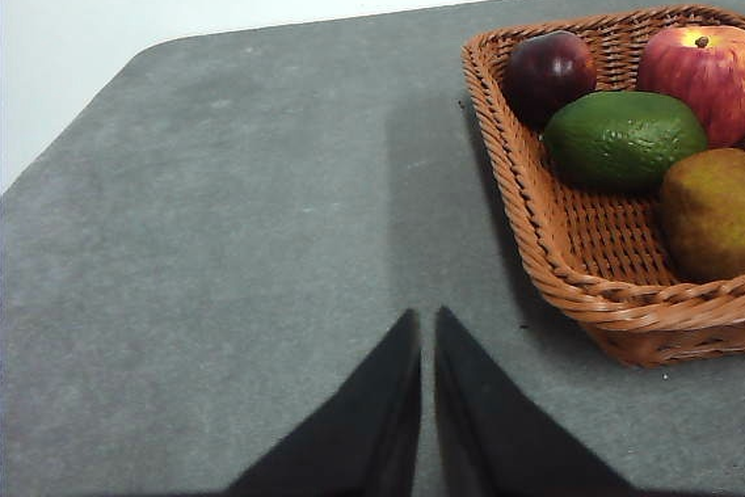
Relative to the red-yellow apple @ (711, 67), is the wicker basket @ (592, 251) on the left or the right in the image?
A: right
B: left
B
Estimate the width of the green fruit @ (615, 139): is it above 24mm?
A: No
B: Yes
B
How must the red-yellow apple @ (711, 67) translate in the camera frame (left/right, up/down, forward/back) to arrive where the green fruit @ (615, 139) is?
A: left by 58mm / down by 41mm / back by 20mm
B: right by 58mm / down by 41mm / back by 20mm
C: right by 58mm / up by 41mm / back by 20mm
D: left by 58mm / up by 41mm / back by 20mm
A
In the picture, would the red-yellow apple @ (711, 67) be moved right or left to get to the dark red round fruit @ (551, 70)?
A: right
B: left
B
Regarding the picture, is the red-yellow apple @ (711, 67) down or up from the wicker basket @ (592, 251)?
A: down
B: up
B
